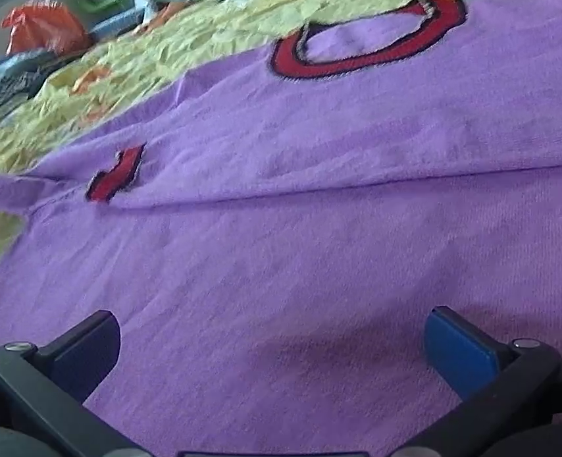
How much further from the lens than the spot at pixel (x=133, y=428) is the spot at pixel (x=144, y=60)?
That's about 50.1 cm.
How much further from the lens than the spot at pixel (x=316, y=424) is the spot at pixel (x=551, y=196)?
That's about 2.4 cm.
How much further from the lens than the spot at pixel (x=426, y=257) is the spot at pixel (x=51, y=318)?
That's about 8.0 cm.
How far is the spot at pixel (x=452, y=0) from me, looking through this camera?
It's about 34.4 cm away.
